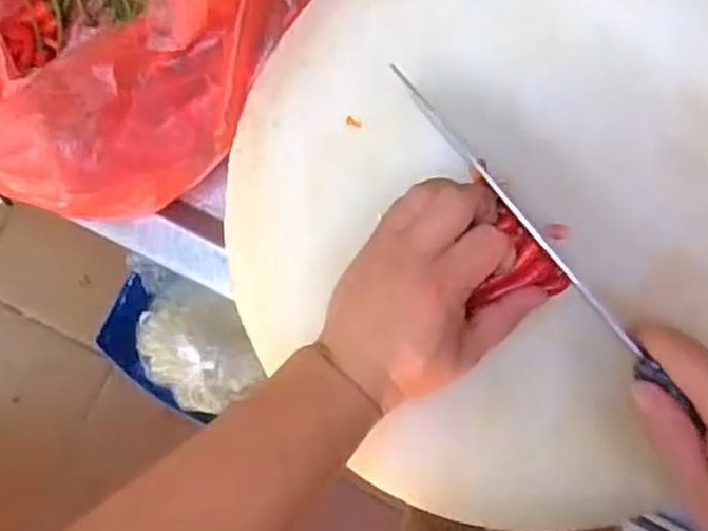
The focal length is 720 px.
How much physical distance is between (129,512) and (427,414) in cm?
19.1

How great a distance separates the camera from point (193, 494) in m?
0.34

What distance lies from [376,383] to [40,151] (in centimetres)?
25.2

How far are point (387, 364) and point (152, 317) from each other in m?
0.83

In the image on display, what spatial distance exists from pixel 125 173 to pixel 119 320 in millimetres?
779

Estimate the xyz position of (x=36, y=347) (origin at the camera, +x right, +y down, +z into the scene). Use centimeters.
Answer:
(-57.6, 14.8, 145.8)

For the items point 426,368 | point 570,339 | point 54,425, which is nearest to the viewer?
point 426,368

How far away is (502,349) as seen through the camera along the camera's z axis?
450 millimetres

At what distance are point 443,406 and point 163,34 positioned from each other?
297 millimetres

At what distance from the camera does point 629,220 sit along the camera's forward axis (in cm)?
44.0

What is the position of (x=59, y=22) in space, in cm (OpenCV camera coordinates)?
(-20.5, -17.4, 54.0)

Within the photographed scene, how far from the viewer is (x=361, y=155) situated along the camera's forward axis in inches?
18.20

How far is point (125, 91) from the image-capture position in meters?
0.48

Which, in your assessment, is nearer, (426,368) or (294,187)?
(426,368)

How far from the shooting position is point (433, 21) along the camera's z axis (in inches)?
17.76

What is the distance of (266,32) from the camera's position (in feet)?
1.54

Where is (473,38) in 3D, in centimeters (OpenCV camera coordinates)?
(7.8, -14.7, 45.0)

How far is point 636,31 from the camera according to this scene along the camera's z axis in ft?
1.42

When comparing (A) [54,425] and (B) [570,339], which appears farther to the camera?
(A) [54,425]

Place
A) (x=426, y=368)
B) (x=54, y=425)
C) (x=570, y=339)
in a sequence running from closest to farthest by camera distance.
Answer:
1. (x=426, y=368)
2. (x=570, y=339)
3. (x=54, y=425)

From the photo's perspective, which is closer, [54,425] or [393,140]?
[393,140]

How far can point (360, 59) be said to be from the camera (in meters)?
0.46

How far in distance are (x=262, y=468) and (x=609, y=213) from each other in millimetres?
258
